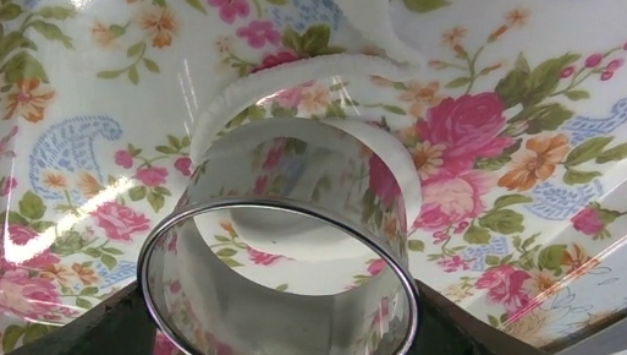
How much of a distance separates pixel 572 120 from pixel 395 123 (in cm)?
5.6

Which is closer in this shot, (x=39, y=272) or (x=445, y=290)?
(x=39, y=272)

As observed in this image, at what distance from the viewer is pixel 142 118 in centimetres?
14.5

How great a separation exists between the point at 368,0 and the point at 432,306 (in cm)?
7.1

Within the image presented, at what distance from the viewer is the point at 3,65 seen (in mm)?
123

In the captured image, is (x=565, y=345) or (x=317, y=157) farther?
(x=565, y=345)

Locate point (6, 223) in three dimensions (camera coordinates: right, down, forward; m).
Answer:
(-0.101, 0.015, 0.167)

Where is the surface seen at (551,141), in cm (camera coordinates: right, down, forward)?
(7.5, -1.1, 17.2)

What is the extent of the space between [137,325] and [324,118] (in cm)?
7.4

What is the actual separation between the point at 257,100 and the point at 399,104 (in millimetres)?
40

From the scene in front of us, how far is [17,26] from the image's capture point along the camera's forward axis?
0.119 m

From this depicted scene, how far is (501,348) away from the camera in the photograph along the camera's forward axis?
0.093 metres

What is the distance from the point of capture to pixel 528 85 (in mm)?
155

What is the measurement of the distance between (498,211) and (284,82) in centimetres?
9.9

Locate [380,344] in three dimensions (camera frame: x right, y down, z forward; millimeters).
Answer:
(18, 44, 138)

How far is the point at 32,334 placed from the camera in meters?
0.211

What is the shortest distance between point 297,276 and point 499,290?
93 millimetres

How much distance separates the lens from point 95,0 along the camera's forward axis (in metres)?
0.121

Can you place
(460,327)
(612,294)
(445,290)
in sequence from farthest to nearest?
1. (612,294)
2. (445,290)
3. (460,327)

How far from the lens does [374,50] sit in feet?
0.454

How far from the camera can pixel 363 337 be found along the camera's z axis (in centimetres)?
14.7

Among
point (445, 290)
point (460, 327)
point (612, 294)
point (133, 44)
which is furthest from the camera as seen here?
point (612, 294)

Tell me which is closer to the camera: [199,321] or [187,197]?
[187,197]
